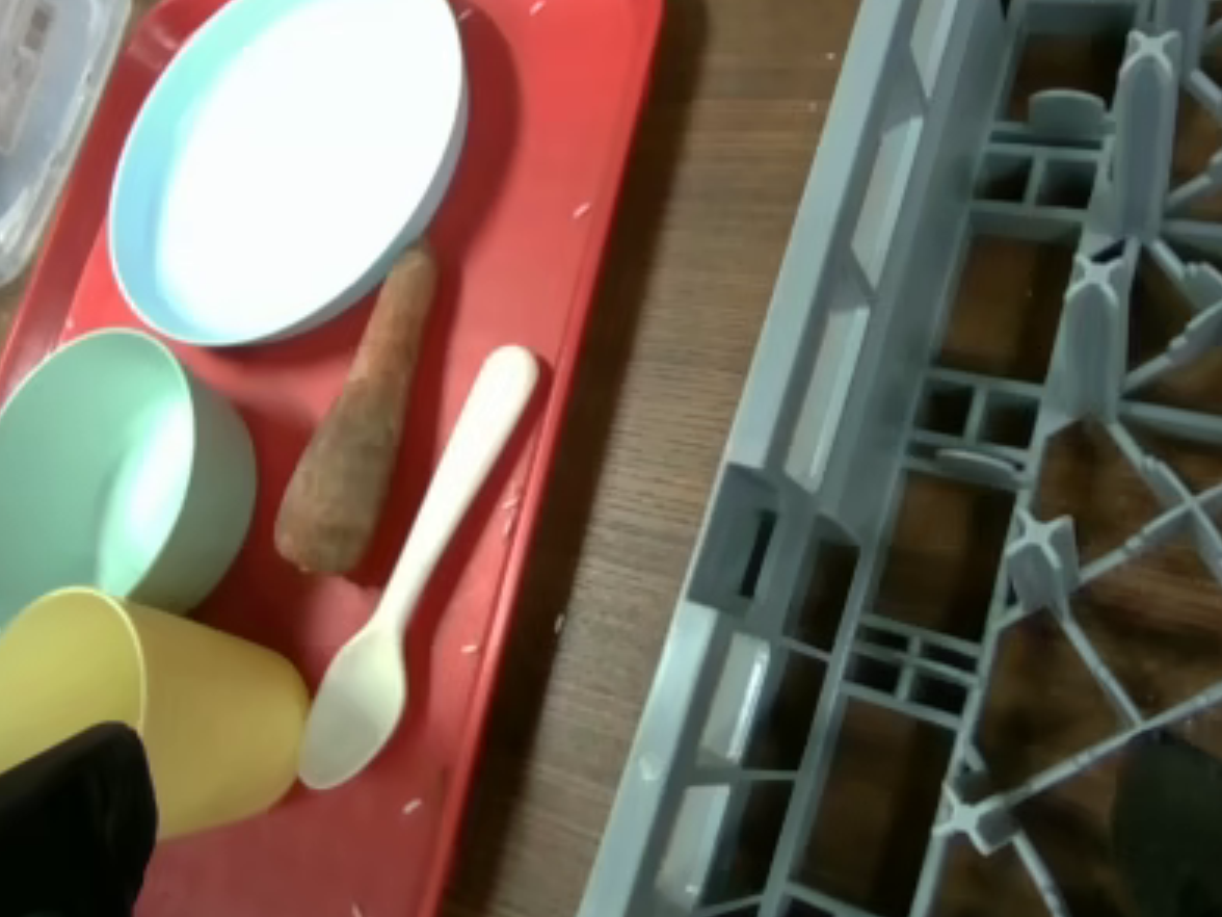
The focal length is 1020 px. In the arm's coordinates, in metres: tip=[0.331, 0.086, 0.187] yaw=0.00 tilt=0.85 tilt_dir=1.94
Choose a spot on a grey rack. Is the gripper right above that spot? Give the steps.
Grey rack: pixel (1204, 316)
Going straight down, the gripper lands at: (914, 776)
Error right in the picture ≈ 0.082 m
Error up in the picture ≈ 0.105 m
Picture right, in the arm's axes = (cos(yaw), sin(yaw)) = (cos(0.00), sin(0.00)) = (1.000, 0.000)
Picture up, in the arm's axes = (-sin(yaw), cos(yaw)) = (0.000, 1.000)
Move = error right × picture right + error up × picture up = 0.082 × (1.000, 0.000) + 0.105 × (0.000, 1.000) = (0.082, 0.105) m
Target = tip + move = (0.331, 0.086) + (0.082, 0.105) = (0.413, 0.191) m
Length of the move = √(0.082² + 0.105²) = 0.133 m
Lined up (within 0.02 m)? 0.133 ≥ 0.02, so no
